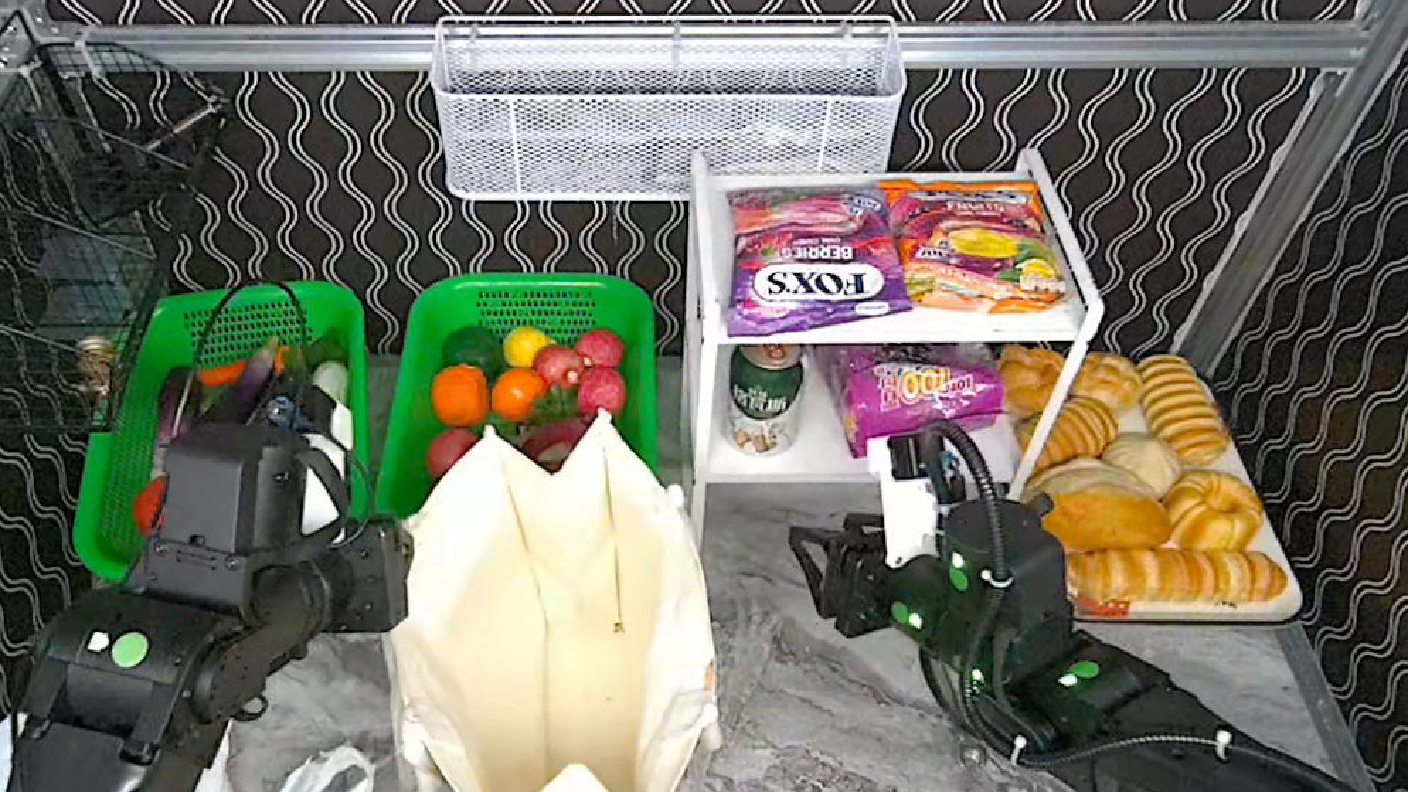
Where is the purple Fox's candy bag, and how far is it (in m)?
(793, 257), 0.794 m
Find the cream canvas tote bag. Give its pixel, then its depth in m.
(548, 642), 0.989 m
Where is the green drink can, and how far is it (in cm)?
(764, 383), 86.3 cm
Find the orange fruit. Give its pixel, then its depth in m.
(462, 396), 1.128 m
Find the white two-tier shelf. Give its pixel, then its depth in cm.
(827, 319), 78.2 cm
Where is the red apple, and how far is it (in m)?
(599, 387), 1.126 m
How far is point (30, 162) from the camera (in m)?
0.979
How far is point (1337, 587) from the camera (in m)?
0.996
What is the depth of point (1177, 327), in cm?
122.4
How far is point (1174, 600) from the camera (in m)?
1.018
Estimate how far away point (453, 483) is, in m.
0.771
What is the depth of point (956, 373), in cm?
89.4
